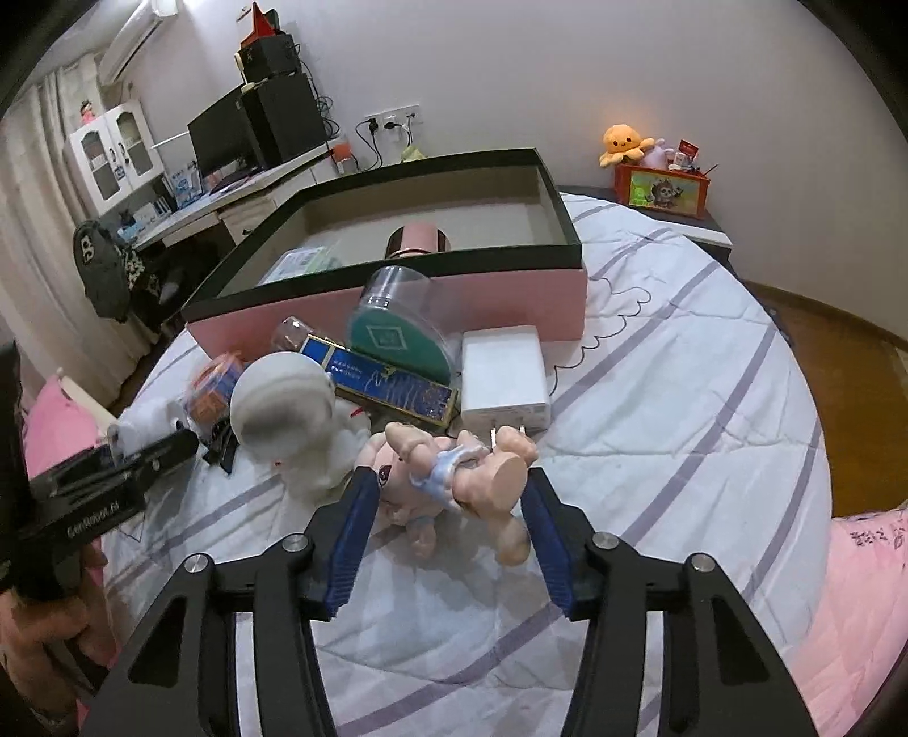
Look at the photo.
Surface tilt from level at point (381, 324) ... 89°
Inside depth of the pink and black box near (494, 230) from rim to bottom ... 0.053 metres
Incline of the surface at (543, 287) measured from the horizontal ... 89°
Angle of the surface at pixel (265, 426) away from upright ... 18°
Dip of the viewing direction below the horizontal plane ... 46°
